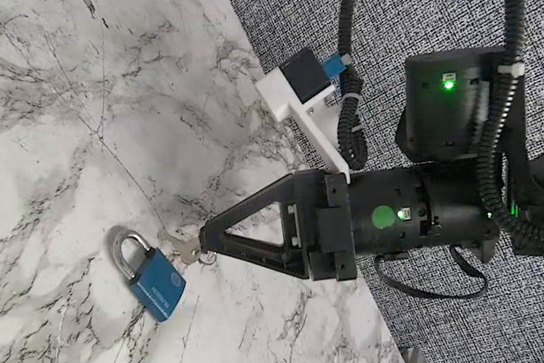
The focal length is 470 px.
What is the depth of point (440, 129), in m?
0.303
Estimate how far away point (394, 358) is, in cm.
63.3
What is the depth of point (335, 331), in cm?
53.1
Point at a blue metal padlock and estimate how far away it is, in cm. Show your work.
Location: (156, 285)
Edges: (117, 235), (175, 307)
Apparent size = sqrt((175 - 117)^2 + (307 - 235)^2) = 92 px
Physical size: about 6.3 cm
Distance from the camera = focal length * physical size / apparent size = 470 * 6.3 / 92 = 32.2 cm
